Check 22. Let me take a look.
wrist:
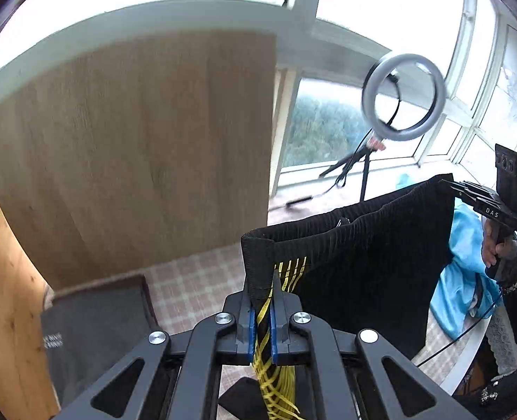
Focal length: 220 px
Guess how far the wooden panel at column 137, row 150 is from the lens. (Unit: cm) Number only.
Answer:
29.1
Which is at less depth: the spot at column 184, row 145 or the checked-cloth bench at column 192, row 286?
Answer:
spot at column 184, row 145
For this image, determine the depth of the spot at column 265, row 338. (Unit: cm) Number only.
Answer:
8.8
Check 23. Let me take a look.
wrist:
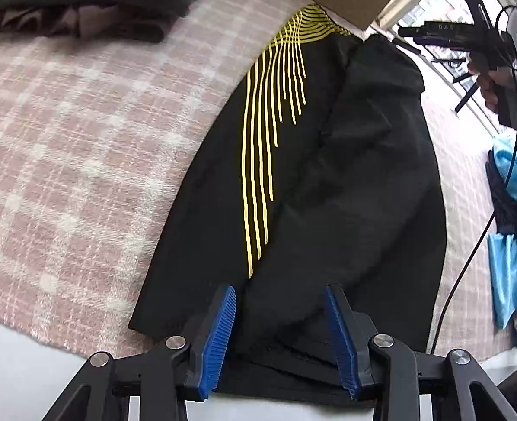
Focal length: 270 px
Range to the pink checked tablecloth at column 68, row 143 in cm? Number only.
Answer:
14.3
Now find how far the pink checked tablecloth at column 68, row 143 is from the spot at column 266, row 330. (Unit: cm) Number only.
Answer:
18.0
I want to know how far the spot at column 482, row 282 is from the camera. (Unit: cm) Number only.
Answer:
30.4
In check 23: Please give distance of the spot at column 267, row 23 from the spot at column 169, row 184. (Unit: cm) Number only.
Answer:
26.0
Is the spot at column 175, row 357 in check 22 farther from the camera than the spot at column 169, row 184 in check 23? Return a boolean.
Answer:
false
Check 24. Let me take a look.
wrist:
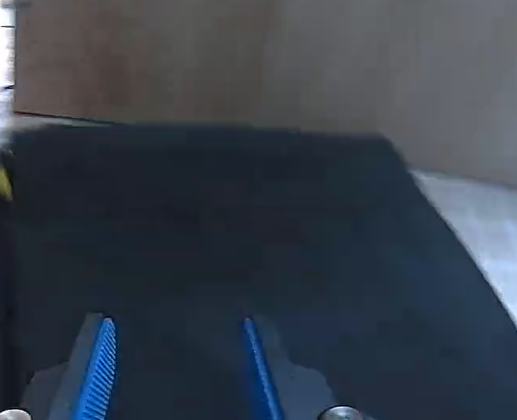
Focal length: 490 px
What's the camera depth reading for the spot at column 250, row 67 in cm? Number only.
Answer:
30.7
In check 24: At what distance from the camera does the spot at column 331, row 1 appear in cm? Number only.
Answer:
28.2
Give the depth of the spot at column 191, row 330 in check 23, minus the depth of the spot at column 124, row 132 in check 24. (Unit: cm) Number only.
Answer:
-14.1
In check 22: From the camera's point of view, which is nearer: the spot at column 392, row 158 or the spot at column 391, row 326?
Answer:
spot at column 391, row 326
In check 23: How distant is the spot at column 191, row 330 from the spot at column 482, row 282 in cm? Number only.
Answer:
45.0
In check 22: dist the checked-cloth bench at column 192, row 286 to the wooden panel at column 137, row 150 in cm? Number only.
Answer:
27.3
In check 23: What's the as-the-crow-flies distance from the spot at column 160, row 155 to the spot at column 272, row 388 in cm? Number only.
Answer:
17.2
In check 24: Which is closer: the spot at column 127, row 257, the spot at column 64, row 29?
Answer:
spot at column 127, row 257
